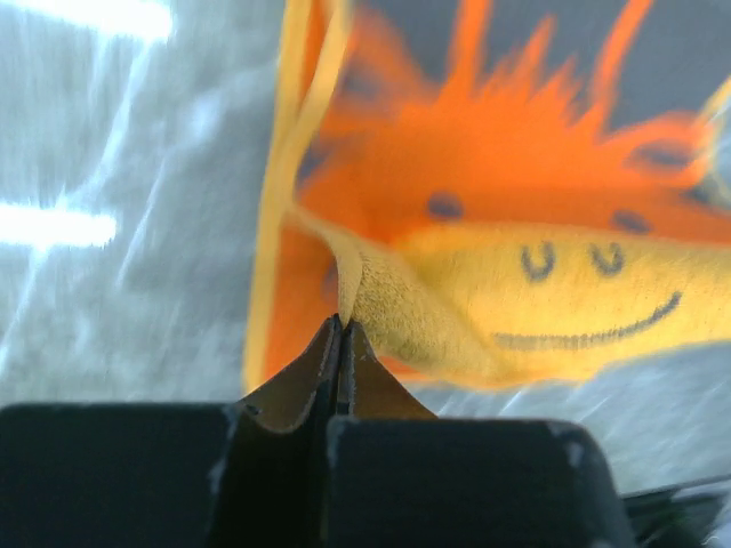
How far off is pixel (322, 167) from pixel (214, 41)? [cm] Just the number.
6.5
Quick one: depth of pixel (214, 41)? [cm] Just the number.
17.5
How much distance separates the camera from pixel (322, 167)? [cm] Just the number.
20.1
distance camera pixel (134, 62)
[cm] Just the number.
16.9
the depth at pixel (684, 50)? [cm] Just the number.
24.5
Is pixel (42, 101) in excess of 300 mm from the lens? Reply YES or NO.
NO.
